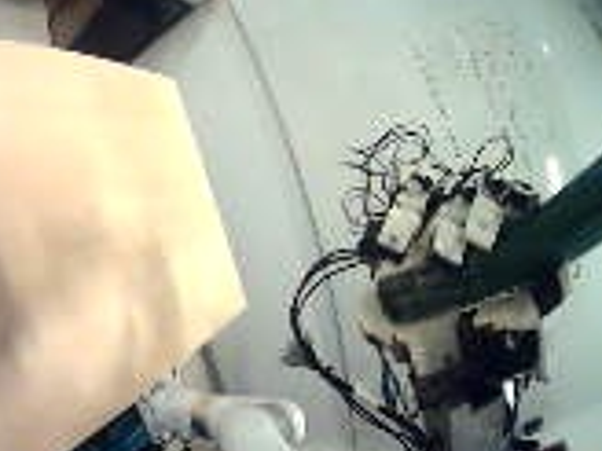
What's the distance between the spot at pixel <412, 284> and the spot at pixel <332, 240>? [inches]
approx 39.8 in

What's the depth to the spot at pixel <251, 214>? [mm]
Looks like 1260 mm.

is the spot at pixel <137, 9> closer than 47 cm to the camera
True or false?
false

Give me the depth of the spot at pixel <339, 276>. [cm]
121.1 cm.

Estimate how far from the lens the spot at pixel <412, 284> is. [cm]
It's 18.3 cm away.

